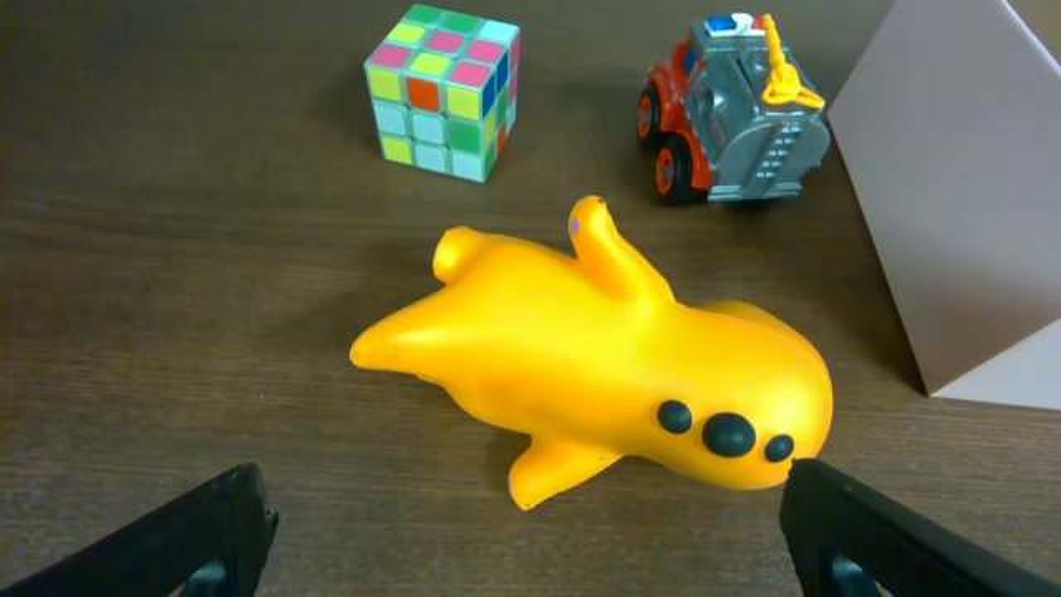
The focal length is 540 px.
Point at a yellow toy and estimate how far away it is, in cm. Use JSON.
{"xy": [566, 349], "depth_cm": 15.7}
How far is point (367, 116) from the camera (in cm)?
30.6
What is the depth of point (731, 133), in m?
0.22
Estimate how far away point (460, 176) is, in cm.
28.1
